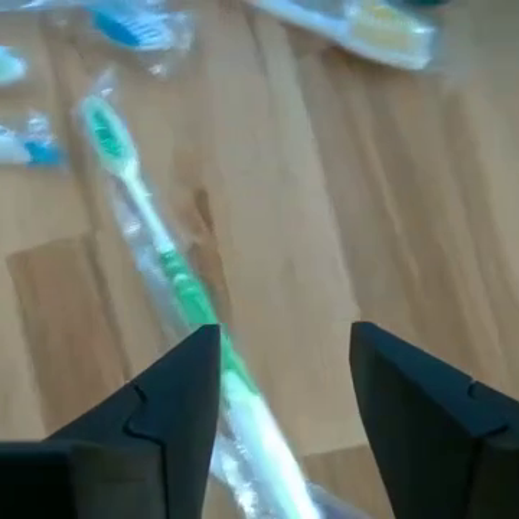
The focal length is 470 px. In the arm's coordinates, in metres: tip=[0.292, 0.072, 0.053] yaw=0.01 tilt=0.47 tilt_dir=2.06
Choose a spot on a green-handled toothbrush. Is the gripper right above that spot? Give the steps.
Green-handled toothbrush: pixel (156, 237)
Going straight down, the gripper lands at: (314, 320)
Gap right in the image: about -0.058 m
Gap up in the image: about 0.030 m
Image right, in the arm's axes = (cos(yaw), sin(yaw)) = (cos(0.01), sin(0.01)) = (1.000, 0.010)
Image up, in the arm's axes = (-sin(yaw), cos(yaw)) = (-0.010, 1.000)
Move = gap right * image right + gap up * image up = -0.058 * (1.000, 0.010) + 0.030 * (-0.010, 1.000) = (-0.058, 0.029) m
New position = tip + move = (0.292, 0.072) + (-0.058, 0.029) = (0.234, 0.101) m
Length of the move = sqrt((-0.058)^2 + 0.029^2) = 0.065 m
Lined up (within 0.02 m)? 0.065 >= 0.02, so no
